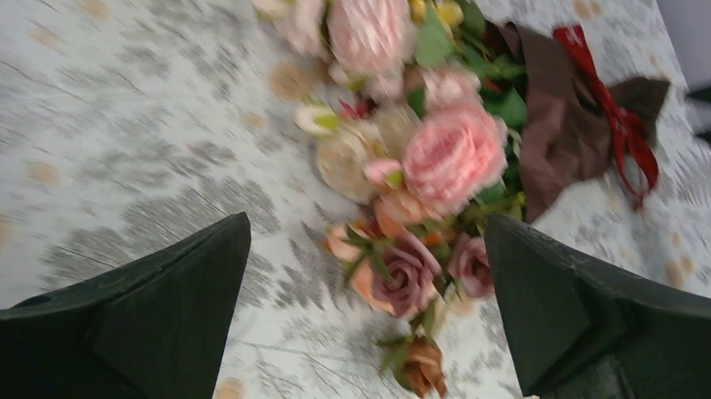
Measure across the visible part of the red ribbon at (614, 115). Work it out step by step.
Real size ≈ 22.5 cm
Edge pixels: (572, 25), (650, 190)
Size in the image = √((650 - 572)² + (190 - 25)²) = 183 px
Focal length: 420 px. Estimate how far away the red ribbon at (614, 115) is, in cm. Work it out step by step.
Distance from the camera = focal length × real size / size in the image = 420 × 22.5 / 183 = 51.6 cm
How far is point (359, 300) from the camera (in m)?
0.347
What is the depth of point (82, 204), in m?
0.276
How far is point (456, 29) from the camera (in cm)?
40.9
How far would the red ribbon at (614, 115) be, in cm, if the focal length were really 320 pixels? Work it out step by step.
Distance from the camera = focal length × real size / size in the image = 320 × 22.5 / 183 = 39.3 cm
